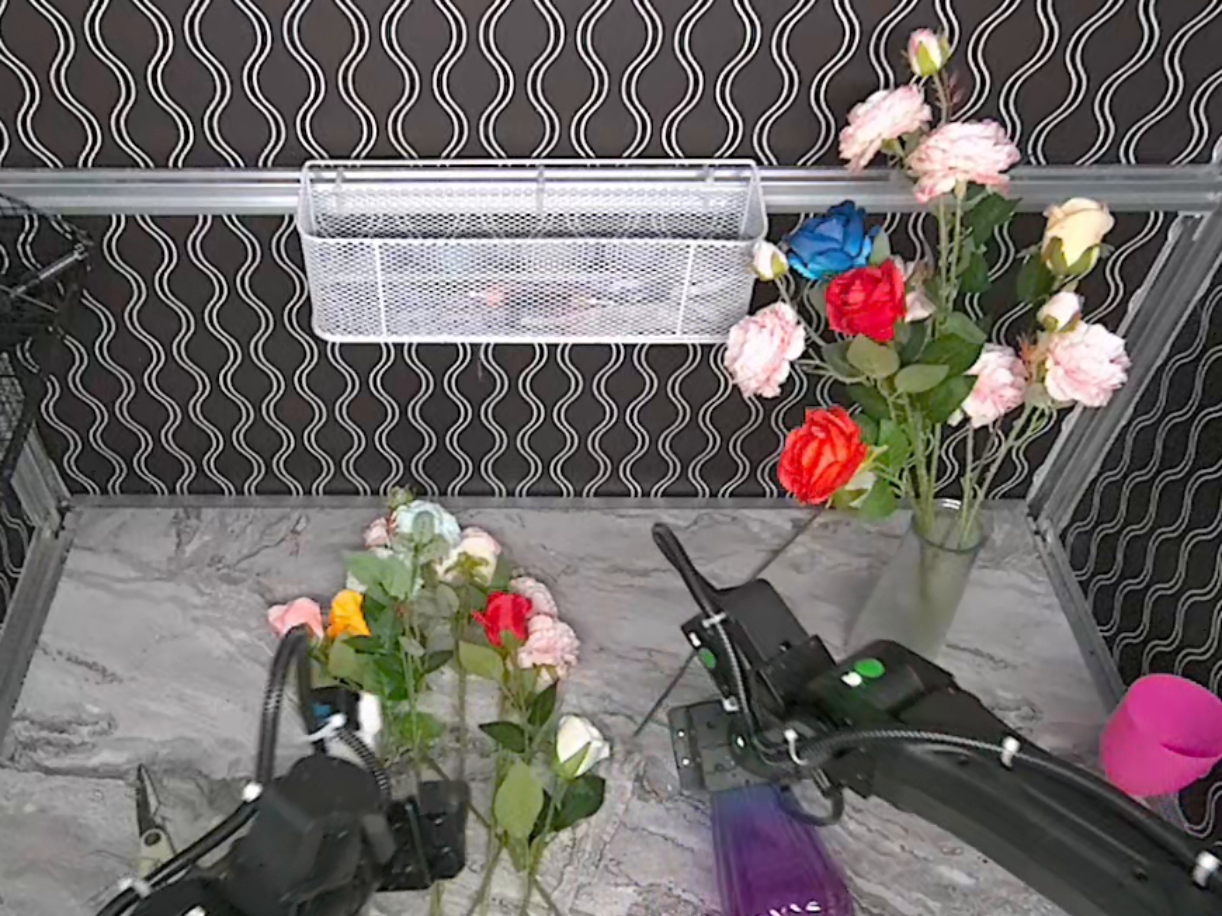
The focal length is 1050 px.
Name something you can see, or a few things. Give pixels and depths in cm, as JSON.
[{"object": "frosted clear glass vase", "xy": [947, 534], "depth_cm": 95.5}]
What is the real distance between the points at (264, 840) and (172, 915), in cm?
6.3
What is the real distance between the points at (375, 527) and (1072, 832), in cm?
78.1
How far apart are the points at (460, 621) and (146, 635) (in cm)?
33.2
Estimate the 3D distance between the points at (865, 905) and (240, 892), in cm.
57.4
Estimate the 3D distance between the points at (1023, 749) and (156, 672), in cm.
81.9
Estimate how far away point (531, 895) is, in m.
0.917
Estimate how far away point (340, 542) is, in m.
1.188
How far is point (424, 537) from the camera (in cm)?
108.1
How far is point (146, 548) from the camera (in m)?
1.187
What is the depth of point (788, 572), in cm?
115.6
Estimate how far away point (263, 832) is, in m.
0.598
